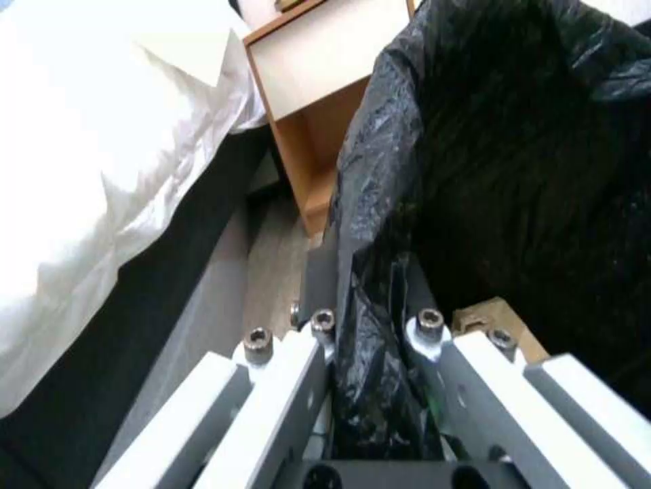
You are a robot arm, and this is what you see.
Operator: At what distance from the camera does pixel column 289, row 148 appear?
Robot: roughly 92.2cm
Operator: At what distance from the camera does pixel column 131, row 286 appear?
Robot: roughly 45.4cm
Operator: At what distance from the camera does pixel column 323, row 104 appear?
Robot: roughly 113.2cm
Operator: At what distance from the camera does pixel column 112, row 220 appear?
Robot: roughly 38.2cm
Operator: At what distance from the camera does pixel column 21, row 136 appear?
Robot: roughly 31.3cm
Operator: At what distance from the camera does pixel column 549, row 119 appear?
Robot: roughly 17.5cm
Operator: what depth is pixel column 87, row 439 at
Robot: roughly 37.2cm
